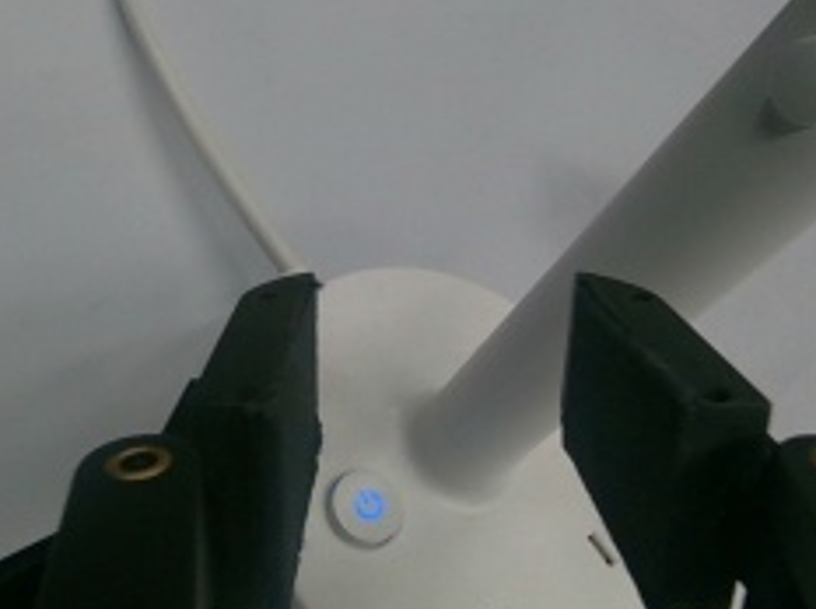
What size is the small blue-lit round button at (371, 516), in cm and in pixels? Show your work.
True span ~ 1.5 cm
Endpoints: (337, 482), (391, 536)
Span in the image = sqrt((391 - 337)**2 + (536 - 482)**2) = 76 px
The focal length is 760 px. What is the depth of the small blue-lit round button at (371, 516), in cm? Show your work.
Distance = focal length * true span / span in the image = 760 * 1.5 / 76 = 15.0 cm
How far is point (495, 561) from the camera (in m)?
0.159
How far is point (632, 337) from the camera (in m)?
0.081
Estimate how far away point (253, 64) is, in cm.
26.8
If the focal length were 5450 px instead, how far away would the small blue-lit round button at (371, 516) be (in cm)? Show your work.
Distance = focal length * true span / span in the image = 5450 * 1.5 / 76 = 107.6 cm
